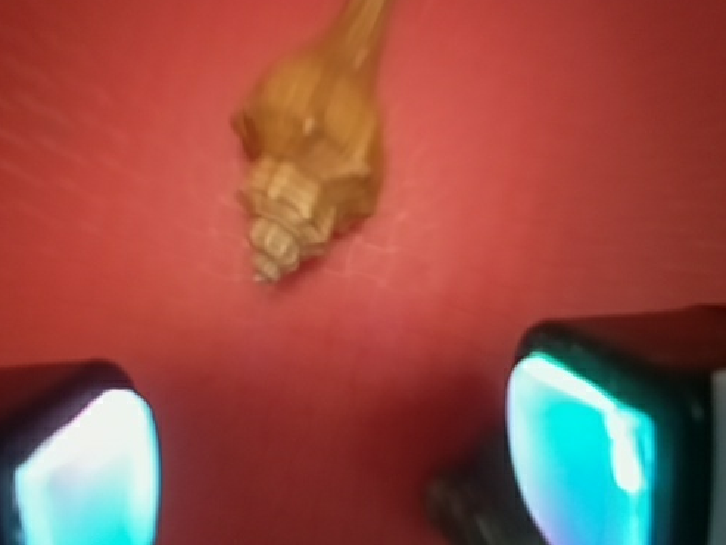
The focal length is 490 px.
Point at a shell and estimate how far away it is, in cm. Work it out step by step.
Location: (308, 127)
Edges: (242, 108), (379, 117)
Apparent size = sqrt((379 - 242)^2 + (117 - 108)^2) = 137 px
Real size: about 3.1 cm
Distance from the camera = focal length * real size / apparent size = 490 * 3.1 / 137 = 11.1 cm
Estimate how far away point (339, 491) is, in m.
0.110
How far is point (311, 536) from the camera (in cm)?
10.9
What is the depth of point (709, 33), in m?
0.124
